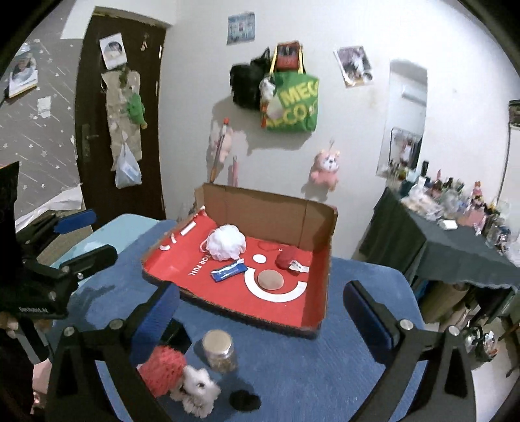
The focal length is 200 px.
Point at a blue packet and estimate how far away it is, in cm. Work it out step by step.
Location: (227, 271)
Endpoints: (212, 278), (244, 264)
Size in the image = sqrt((244 - 212)^2 + (278 - 264)^2) = 35 px
True size: about 7.5 cm
Distance = focal length * true size / size in the image = 200 * 7.5 / 35 = 42.9 cm
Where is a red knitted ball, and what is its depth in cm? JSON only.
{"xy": [162, 373], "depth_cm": 17.3}
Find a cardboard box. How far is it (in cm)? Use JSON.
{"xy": [270, 208], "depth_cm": 49.0}
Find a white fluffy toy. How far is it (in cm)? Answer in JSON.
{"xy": [197, 390], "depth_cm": 17.3}
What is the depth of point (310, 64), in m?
0.910
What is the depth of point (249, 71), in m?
0.860
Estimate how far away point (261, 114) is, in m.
1.046
